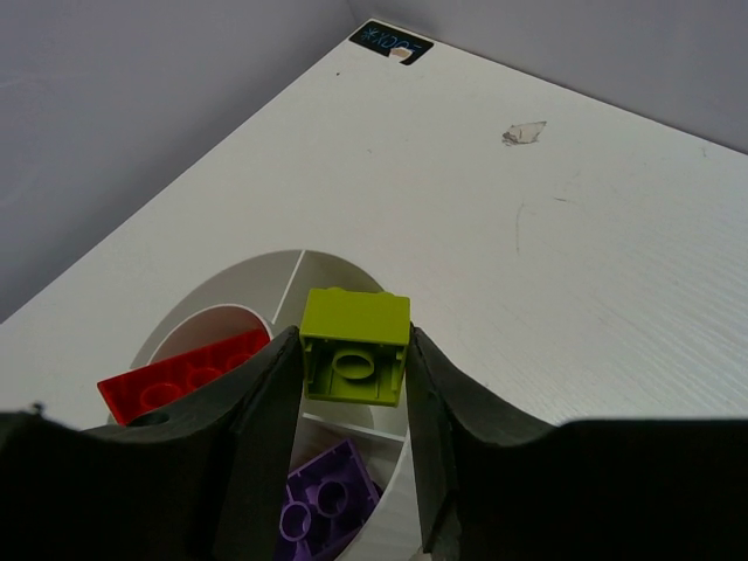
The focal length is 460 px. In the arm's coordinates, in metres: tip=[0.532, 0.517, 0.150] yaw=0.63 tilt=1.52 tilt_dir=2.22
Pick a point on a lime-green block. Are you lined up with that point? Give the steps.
Lime-green block: pixel (355, 347)
Spot straight below the gripper: (355, 338)
Gap right in the picture ≈ 0.005 m
Gap up in the picture ≈ -0.010 m
Picture right, in the arm's axes = (cos(yaw), sin(yaw)) = (cos(0.63), sin(0.63)) = (0.808, 0.589)
Picture up, in the arm's axes = (-sin(yaw), cos(yaw)) = (-0.589, 0.808)
Move = gap right * picture right + gap up * picture up = 0.005 * (0.808, 0.589) + (-0.010) * (-0.589, 0.808) = (0.010, -0.005) m
Target = tip + move = (0.532, 0.517) + (0.010, -0.005) = (0.542, 0.512) m
Length of the move = sqrt(0.010^2 + (-0.005)^2) = 0.011 m
Lined up (within 0.02 m)? 0.011 < 0.02, so yes
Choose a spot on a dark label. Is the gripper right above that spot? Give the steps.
Dark label: pixel (392, 43)
Spot straight below the gripper: (355, 338)
Gap right in the picture ≈ -0.013 m, after correcting for the viewing angle (in raw pixels, the point is right of the landing spot)
Gap up in the picture ≈ 0.394 m
Picture right, in the arm's axes = (cos(yaw), sin(yaw)) = (cos(0.63), sin(0.63)) = (0.808, 0.589)
Picture up, in the arm's axes = (-sin(yaw), cos(yaw)) = (-0.589, 0.808)
Move = gap right * picture right + gap up * picture up = -0.013 * (0.808, 0.589) + 0.394 * (-0.589, 0.808) = (-0.243, 0.311) m
Target = tip + move = (0.532, 0.517) + (-0.243, 0.311) = (0.289, 0.828) m
Length of the move = sqrt((-0.243)^2 + 0.311^2) = 0.395 m
Lined up (within 0.02 m)? 0.395 >= 0.02, so no
